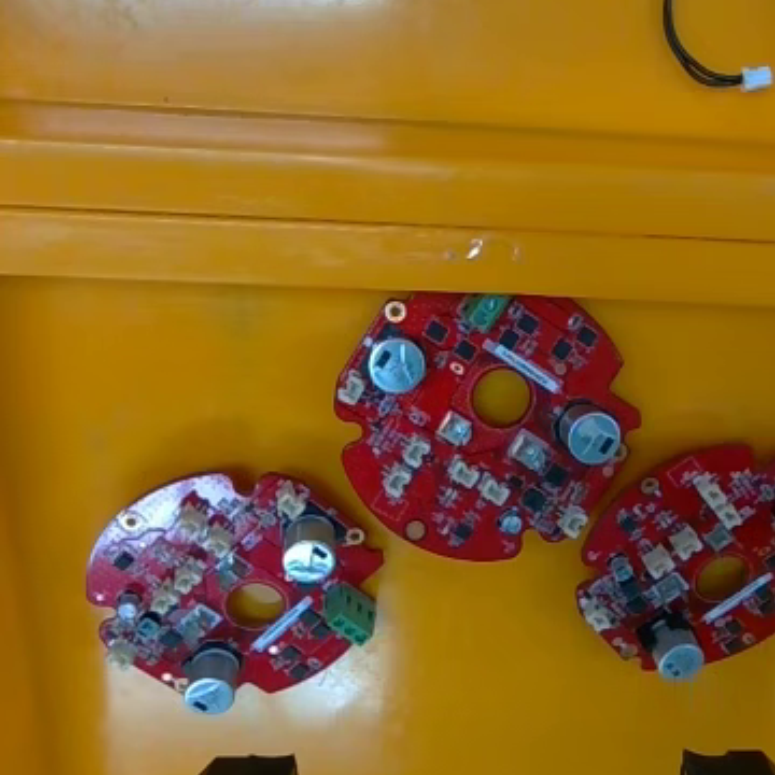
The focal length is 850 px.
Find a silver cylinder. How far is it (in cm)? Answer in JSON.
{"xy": [214, 683], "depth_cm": 27.3}
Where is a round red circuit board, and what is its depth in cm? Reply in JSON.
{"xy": [655, 562], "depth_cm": 27.5}
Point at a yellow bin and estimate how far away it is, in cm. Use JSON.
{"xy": [248, 41], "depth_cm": 23.5}
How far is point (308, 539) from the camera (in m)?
0.259
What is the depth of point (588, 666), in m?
0.308
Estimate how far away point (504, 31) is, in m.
0.237
